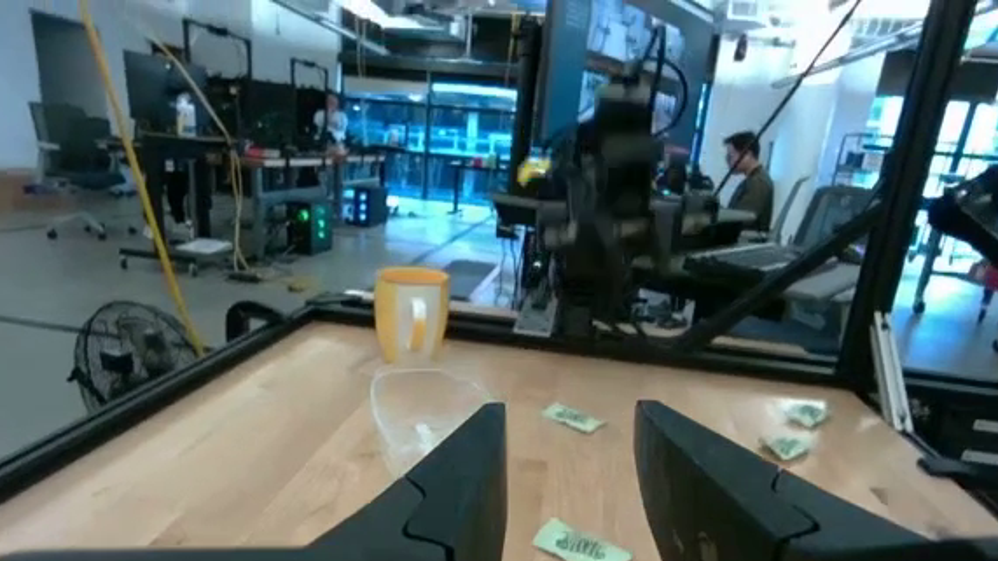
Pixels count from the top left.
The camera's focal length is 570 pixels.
- Work out where to send the fingers, relative to themselves, to reach the green sachet at 593,556.
(A) right: 4.0 centimetres, then down: 21.4 centimetres, then forward: 19.6 centimetres
(B) left: 4.0 centimetres, then up: 21.4 centimetres, then forward: 19.6 centimetres
(C) left: 4.0 centimetres, then down: 21.4 centimetres, then forward: 19.6 centimetres
(D) right: 4.0 centimetres, then up: 21.4 centimetres, then forward: 19.6 centimetres
- (A)
